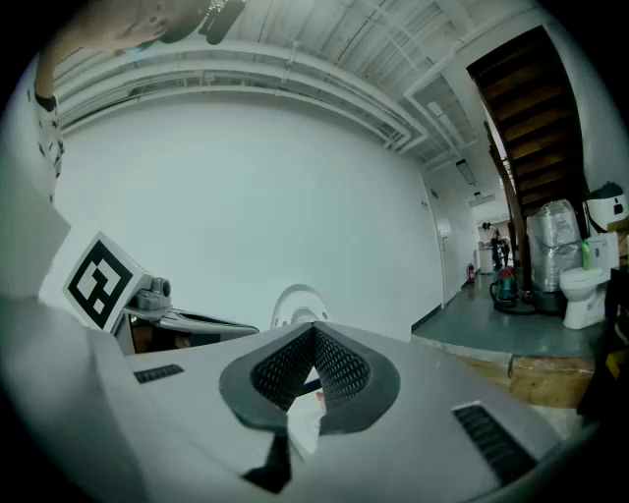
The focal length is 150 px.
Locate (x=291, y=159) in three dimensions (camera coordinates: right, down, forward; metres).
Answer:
(-0.168, -0.677, 1.011)

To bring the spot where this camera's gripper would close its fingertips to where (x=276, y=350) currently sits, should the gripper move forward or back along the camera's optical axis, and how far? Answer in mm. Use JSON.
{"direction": "back", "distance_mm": 38}

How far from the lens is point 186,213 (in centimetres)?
67.7

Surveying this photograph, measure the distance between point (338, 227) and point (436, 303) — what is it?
1769 millimetres

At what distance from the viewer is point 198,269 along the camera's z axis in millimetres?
663

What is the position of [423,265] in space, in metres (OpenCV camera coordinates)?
(1.291, 0.193, 1.515)

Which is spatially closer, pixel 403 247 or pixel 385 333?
pixel 385 333

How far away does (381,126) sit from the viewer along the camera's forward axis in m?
1.47

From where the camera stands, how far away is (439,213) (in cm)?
200.6

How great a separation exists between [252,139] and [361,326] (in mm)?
1615

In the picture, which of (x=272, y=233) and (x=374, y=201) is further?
(x=374, y=201)

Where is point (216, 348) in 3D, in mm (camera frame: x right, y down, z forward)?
(-52, 53, 62)

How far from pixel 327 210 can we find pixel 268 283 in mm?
647

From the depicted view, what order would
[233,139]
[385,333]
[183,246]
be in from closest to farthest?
1. [183,246]
2. [233,139]
3. [385,333]

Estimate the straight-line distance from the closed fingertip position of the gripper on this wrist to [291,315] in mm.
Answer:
712

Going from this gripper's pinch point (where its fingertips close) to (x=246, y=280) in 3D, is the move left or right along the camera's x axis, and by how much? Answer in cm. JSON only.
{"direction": "left", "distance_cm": 36.2}

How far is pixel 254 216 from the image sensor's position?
2.758ft

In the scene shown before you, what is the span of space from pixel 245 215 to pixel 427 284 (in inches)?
78.31

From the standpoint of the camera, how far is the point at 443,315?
1.42 meters

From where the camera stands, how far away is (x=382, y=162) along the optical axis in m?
1.52

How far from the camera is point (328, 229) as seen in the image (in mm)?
1039

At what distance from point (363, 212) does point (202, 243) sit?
1.18m

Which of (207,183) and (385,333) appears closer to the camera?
(207,183)

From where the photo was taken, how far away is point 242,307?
722mm

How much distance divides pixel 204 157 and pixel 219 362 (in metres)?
1.17

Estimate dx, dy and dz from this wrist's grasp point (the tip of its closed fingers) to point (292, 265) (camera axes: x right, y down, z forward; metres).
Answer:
(-0.122, 0.046, 0.778)

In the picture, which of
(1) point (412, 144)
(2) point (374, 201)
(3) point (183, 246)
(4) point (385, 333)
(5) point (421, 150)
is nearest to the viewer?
(3) point (183, 246)
